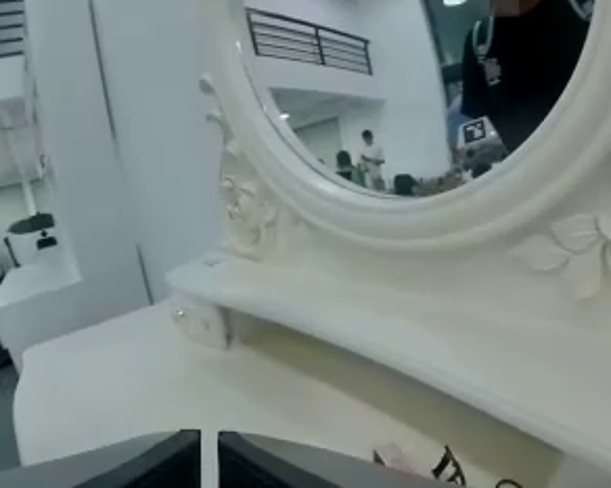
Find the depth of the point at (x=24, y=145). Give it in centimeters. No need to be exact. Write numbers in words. two hundred seventy-six centimetres
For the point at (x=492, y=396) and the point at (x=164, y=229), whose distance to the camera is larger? the point at (x=164, y=229)
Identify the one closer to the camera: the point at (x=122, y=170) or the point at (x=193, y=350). the point at (x=193, y=350)
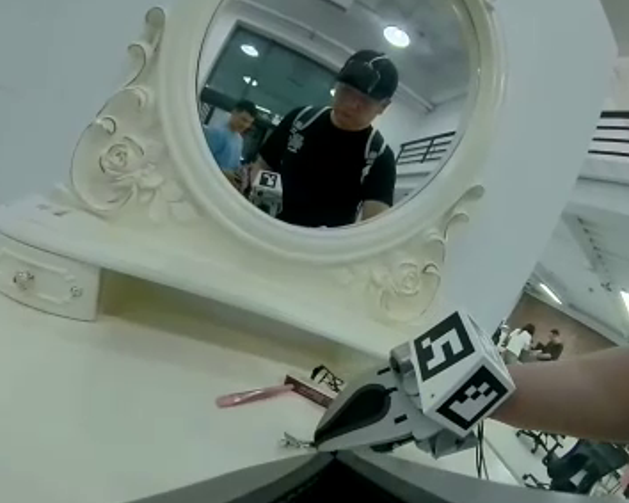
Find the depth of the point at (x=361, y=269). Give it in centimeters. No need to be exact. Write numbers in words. forty-eight centimetres
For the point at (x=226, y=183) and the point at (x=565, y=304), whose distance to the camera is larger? the point at (x=565, y=304)
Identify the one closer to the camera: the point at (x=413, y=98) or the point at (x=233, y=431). the point at (x=233, y=431)
